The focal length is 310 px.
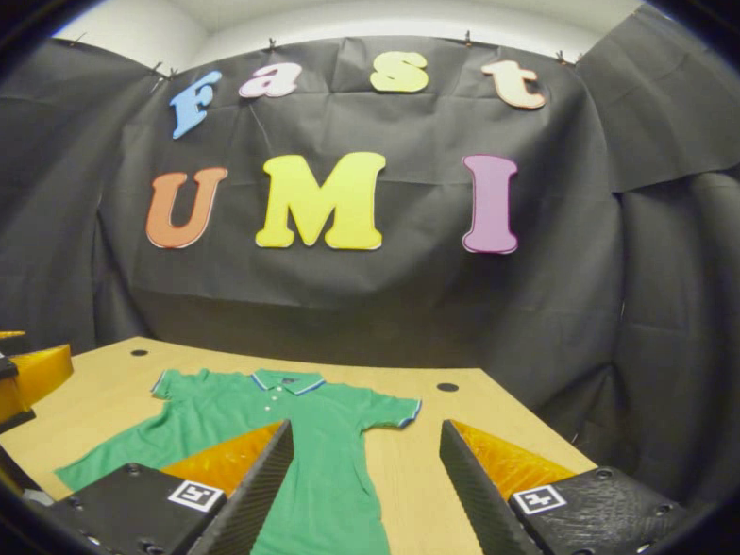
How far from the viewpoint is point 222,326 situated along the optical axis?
80.0 centimetres

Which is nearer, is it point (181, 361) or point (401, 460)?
point (401, 460)

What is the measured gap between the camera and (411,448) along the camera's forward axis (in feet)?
1.316

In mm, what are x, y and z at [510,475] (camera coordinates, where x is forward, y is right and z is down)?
(79, 52, 82)

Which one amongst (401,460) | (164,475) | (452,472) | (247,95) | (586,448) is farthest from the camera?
(247,95)

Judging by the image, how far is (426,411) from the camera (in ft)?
1.756

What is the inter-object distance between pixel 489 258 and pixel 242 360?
0.744 meters

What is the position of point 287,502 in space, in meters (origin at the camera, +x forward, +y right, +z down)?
(0.254, -0.101, 0.305)

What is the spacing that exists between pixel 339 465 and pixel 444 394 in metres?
0.340

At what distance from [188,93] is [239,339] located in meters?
1.179

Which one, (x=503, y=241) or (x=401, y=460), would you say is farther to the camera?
(x=503, y=241)

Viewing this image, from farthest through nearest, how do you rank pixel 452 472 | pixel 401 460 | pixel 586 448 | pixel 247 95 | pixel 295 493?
pixel 247 95, pixel 586 448, pixel 401 460, pixel 295 493, pixel 452 472

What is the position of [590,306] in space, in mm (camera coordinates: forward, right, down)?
(651, 596, 79)

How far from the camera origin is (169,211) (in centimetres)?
81.9

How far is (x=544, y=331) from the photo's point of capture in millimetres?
711

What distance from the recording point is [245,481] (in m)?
0.079

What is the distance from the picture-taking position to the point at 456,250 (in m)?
0.740

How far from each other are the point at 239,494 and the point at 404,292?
70.7 centimetres

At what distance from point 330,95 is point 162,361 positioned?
3.460 ft

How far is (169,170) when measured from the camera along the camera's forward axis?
837mm

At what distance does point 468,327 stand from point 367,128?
71.3cm

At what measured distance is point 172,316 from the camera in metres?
0.802
